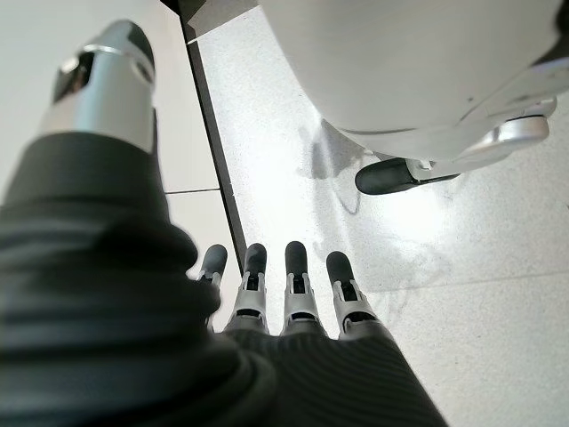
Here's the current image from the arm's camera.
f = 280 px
[request] Checking: how far is the surface at (x=422, y=338) from my camera right now?
Options: 58 cm | 29 cm | 118 cm | 238 cm
[reply] 58 cm
[request] Checking: how far is the surface at (x=225, y=67) from my camera right now?
Options: 64 cm | 15 cm | 31 cm
[reply] 64 cm
[request] Checking: how far is the surface at (x=559, y=401) from my camera right now?
Options: 52 cm | 33 cm
[reply] 52 cm
[request] Checking: how far is the surface at (x=417, y=269) from my camera right now?
Options: 57 cm | 96 cm
[reply] 57 cm
[request] Checking: how far is the surface at (x=430, y=242) from my camera right now?
Options: 28 cm | 56 cm
[reply] 56 cm
